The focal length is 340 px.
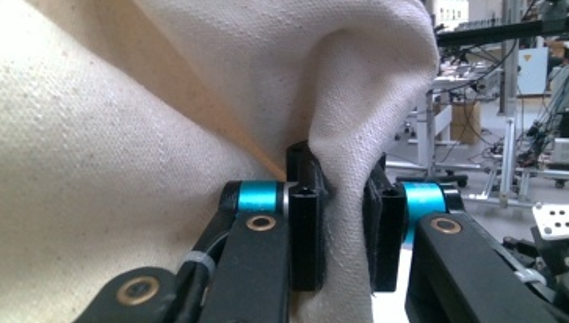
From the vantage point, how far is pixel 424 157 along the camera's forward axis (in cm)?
299.6

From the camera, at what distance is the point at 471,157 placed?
2.947 metres

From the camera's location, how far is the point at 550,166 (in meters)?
2.487

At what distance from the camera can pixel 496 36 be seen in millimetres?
875

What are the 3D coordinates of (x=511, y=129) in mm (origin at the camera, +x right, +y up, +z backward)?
(1443, 204, -2080)

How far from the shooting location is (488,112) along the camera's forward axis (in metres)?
3.571

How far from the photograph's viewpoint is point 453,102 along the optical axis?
3.434m

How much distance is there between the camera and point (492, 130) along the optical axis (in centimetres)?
348.3

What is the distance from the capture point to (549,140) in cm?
260.8

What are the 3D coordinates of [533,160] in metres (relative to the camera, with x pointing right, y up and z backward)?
(1.948, 0.006, -2.555)

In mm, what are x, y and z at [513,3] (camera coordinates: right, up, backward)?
(1219, 840, -1729)

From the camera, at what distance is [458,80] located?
1721 millimetres

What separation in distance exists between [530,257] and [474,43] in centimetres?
77.7
